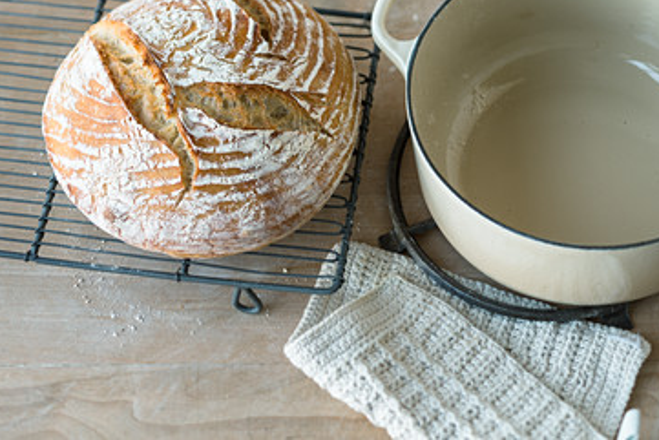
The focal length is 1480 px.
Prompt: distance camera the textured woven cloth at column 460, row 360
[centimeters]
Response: 101.5 cm

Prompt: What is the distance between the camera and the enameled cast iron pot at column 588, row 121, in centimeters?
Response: 109.1 cm

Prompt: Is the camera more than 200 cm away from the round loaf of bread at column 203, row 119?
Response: no

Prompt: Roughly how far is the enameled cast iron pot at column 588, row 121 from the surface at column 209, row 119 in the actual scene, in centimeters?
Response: 29.2 cm

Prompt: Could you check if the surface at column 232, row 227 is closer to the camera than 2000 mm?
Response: yes

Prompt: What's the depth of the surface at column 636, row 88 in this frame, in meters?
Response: 1.101 m

